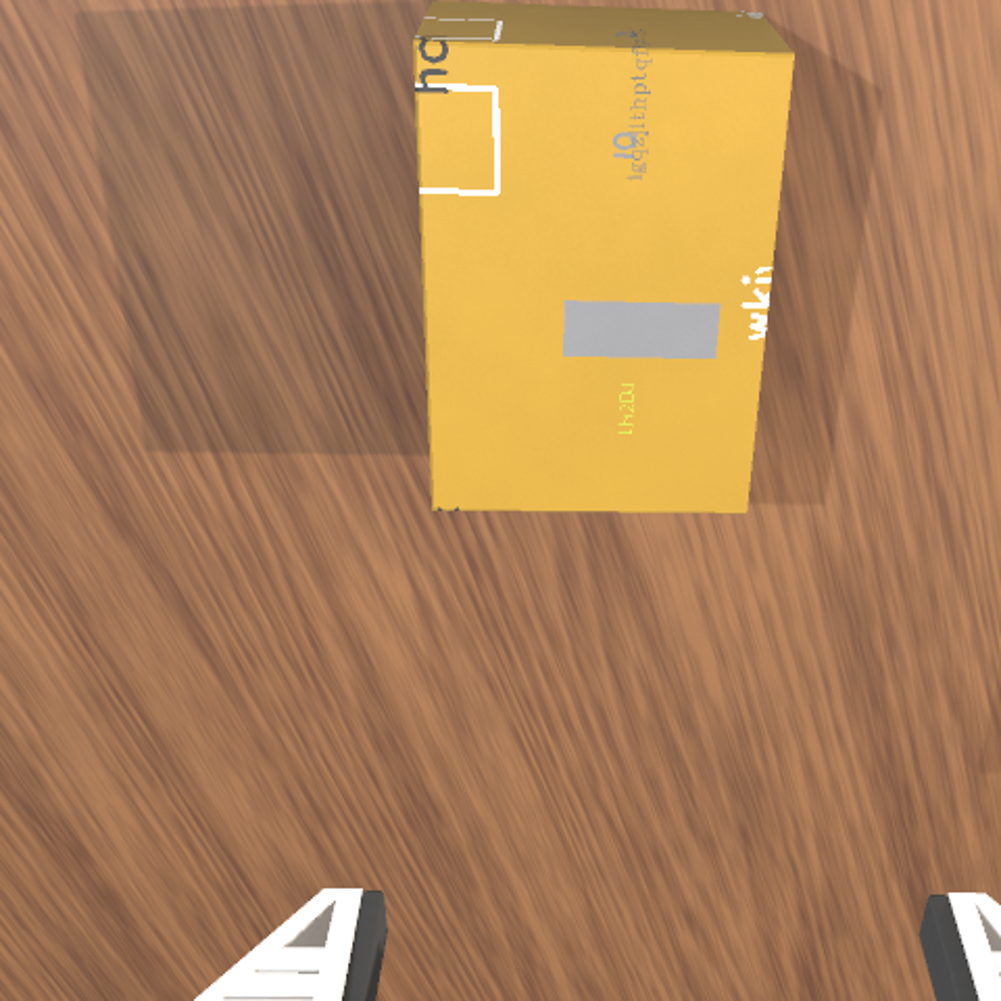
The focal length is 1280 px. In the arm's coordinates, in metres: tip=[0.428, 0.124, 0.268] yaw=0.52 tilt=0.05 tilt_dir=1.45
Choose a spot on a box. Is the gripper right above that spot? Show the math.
Box: at (597, 251)
Where the gripper would land: (600, 293)
Offset right in the image ≈ -0.002 m
Offset up in the image ≈ 0.011 m
Image right, in the arm's axes = (cos(yaw), sin(yaw)) = (cos(0.52), sin(0.52)) = (0.868, 0.497)
Image up, in the arm's axes = (-sin(yaw), cos(yaw)) = (-0.497, 0.868)
Move = offset right × image right + offset up × image up = -0.002 × (0.868, 0.497) + 0.011 × (-0.497, 0.868) = (-0.007, 0.009) m
Goal = tip + move = (0.428, 0.124) + (-0.007, 0.009) = (0.421, 0.133) m
Length of the move = √((-0.007)² + 0.009²) = 0.011 m
Lined up (within 0.02 m)? 0.011 < 0.02, so yes
